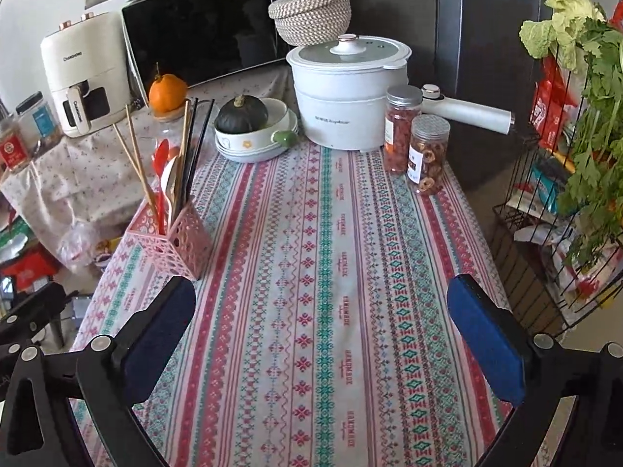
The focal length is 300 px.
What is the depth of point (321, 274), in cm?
37.9
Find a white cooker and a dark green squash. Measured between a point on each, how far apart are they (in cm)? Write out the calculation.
White cooker: at (343, 76), depth ~ 45.8 cm
Dark green squash: at (245, 114), depth ~ 53.4 cm
Offset across the image ~ 18.0 cm
Depth offset = 53.4 - 45.8 = 7.6 cm
Straight-line distance = sqrt(offset across the image**2 + depth offset**2) = sqrt(18.0**2 + 7.6**2) = 19.5 cm
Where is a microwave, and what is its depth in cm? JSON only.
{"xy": [204, 28], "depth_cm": 57.0}
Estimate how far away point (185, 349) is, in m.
0.301
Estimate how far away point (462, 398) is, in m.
0.227
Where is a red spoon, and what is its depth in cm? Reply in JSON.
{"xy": [161, 154], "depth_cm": 33.3}
